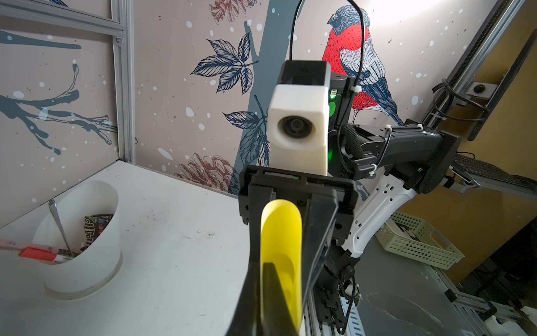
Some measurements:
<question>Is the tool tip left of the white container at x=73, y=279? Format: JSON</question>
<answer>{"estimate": false}</answer>
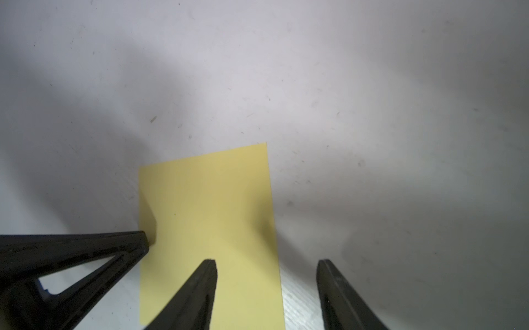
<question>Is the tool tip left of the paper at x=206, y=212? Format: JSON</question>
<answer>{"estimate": false}</answer>
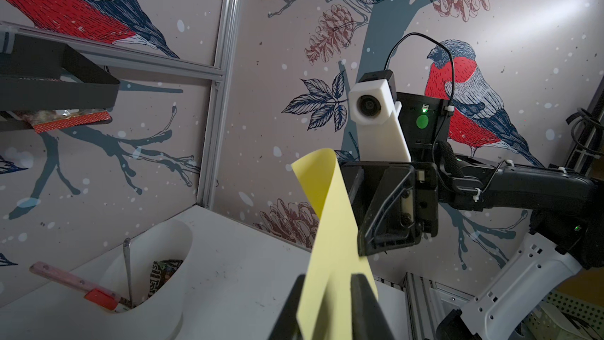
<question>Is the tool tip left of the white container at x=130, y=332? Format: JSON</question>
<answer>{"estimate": false}</answer>
